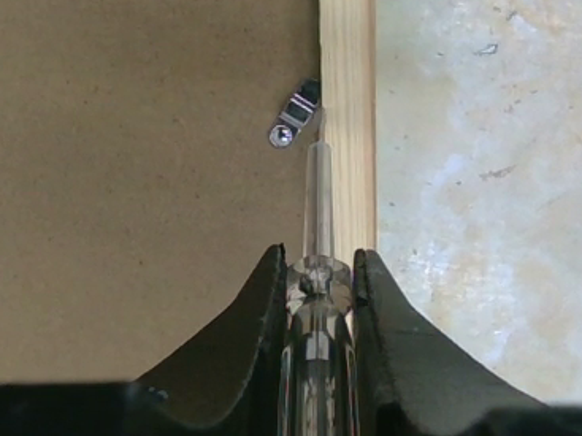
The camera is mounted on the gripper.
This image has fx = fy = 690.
### Depth estimate for the surface at 62,406, please. (Unit: inches)
1.4 inches

### In terms of distance from the camera, does the surface at 463,381 exceed the surface at 565,263? (yes/no)
no

### The surface at 197,227: less than 20 inches from camera? (yes/no)
yes

### How far away does the surface at 227,243 sit from the point where this was shot? (Unit: inches)
8.6 inches

### Are the camera and the surface at 419,132 more than 4 inches apart? (yes/no)
yes

### Estimate the distance from the camera to the surface at 181,135. (Unit: inches)
8.1 inches

